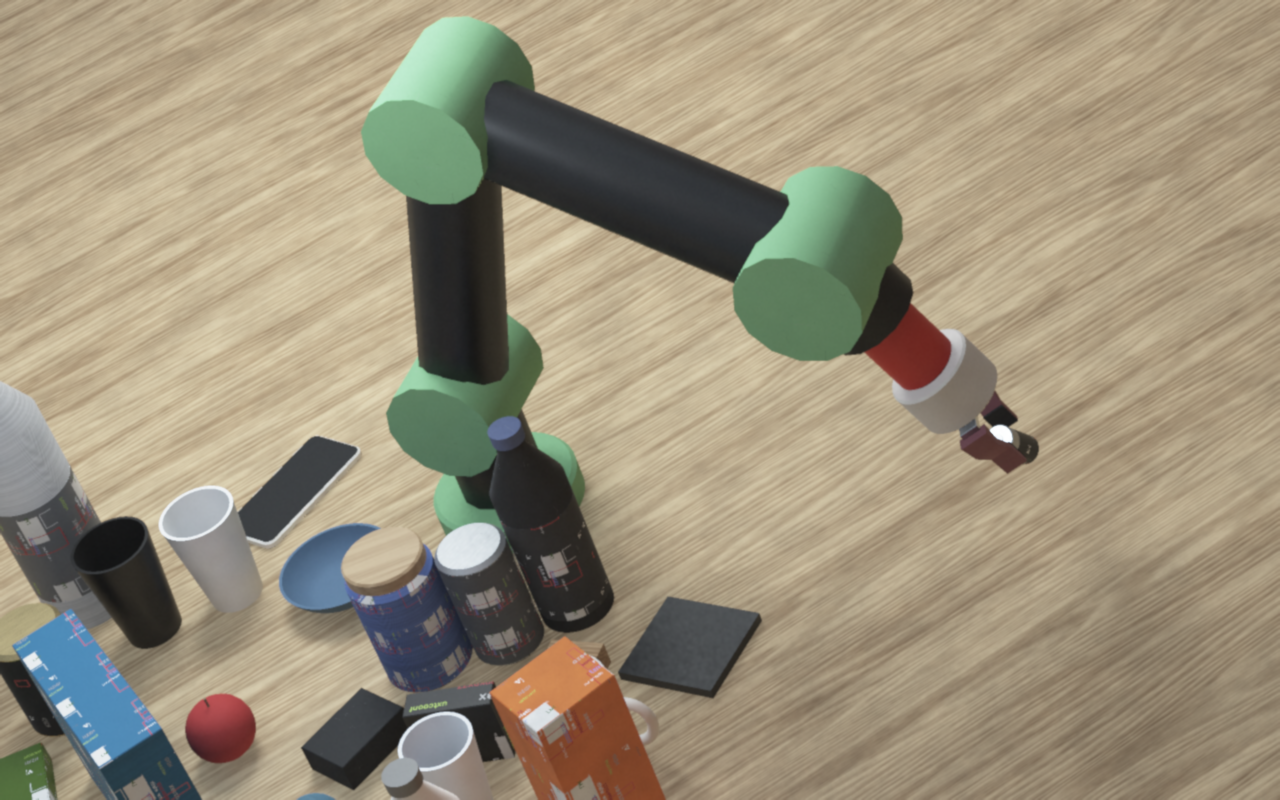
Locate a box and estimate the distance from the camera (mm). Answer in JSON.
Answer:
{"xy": [356, 739], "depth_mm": 2413}

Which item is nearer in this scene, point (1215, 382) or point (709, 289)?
point (1215, 382)

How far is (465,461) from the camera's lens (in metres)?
2.53

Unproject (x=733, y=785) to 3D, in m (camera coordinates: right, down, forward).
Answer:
(0.077, 0.319, 2.287)

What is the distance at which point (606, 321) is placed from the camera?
2.83 m

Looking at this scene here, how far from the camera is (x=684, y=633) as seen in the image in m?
2.43

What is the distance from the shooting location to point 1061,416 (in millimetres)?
2520

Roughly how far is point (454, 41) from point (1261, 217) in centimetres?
84.2

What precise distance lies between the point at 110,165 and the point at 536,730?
4.930 feet

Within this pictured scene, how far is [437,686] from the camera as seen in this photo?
2.47m

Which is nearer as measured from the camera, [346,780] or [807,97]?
[346,780]

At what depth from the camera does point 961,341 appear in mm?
2290

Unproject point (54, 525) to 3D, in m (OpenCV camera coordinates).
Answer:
(-0.553, 0.119, 2.611)

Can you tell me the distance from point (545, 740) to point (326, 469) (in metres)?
0.74

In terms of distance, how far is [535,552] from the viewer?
2.42 meters

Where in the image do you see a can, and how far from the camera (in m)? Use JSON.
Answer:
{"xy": [489, 594], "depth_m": 2.419}

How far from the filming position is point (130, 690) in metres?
2.32

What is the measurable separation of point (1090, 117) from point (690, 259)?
769 millimetres

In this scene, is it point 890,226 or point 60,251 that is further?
point 60,251
